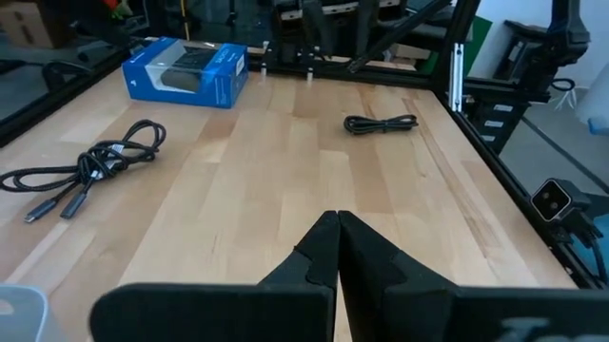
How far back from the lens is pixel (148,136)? Approximately 46.9 centimeters.
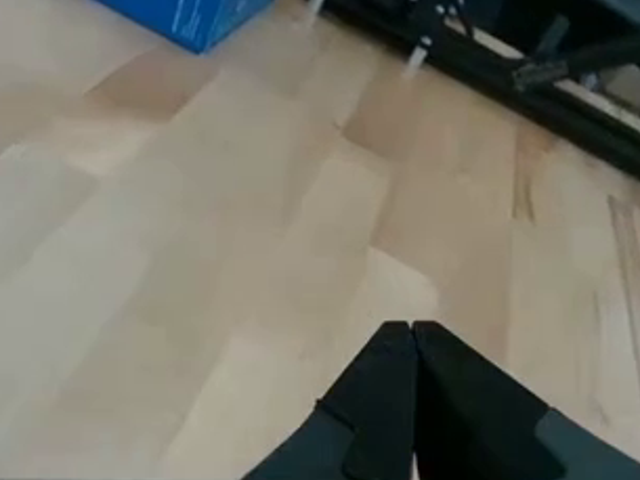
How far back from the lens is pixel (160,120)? Approximately 40.9 centimeters.
